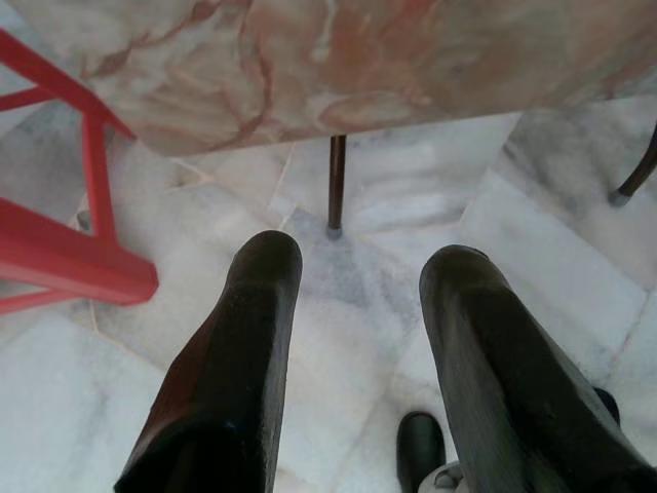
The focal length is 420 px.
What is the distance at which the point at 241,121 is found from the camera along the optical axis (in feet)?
1.372

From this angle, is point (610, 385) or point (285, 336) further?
point (610, 385)

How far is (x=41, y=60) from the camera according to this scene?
52.3cm

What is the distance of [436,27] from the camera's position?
321mm

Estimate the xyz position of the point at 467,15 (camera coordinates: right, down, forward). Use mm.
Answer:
(107, -175, 313)

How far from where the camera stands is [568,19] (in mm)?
330

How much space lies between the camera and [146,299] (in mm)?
664

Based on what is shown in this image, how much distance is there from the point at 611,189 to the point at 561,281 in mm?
185

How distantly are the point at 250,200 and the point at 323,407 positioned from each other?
1.163ft

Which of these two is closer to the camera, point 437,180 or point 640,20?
point 640,20

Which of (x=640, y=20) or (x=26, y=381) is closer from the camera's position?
(x=640, y=20)

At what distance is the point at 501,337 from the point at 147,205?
0.733 meters

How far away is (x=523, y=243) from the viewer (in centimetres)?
67.1

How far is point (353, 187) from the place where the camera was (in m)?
0.700

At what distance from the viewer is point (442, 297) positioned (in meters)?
0.089

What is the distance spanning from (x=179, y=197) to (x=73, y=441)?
1.360 ft

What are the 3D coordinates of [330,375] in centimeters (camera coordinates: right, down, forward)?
(0.3, 20.2, 63.7)
